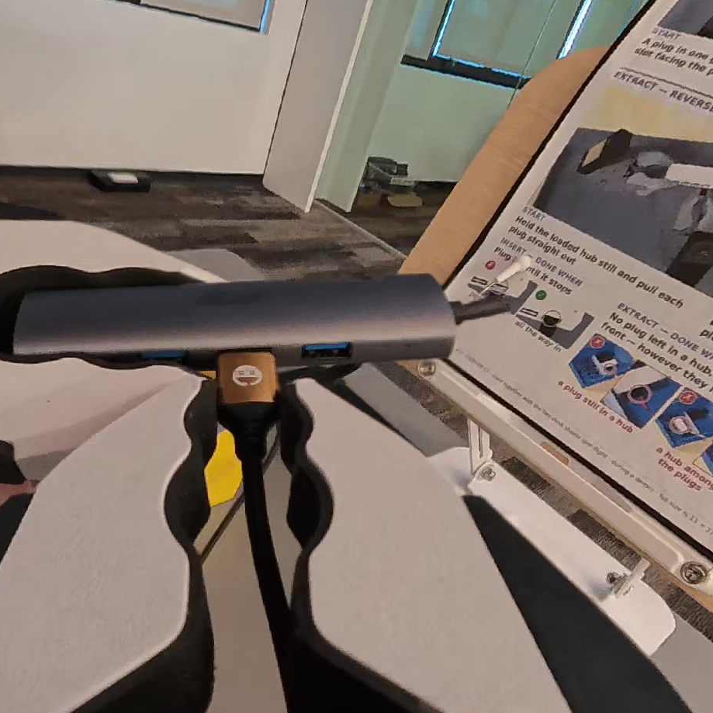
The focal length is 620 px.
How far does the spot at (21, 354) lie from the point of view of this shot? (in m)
Roughly 0.136 m from the viewpoint.
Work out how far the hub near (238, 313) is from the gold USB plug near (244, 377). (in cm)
My estimate is 2.0 cm.
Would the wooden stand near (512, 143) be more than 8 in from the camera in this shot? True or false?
true
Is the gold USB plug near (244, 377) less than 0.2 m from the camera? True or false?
true
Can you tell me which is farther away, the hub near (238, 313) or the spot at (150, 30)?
The spot at (150, 30) is farther.
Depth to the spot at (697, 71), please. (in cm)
The depth is 41.4 cm.
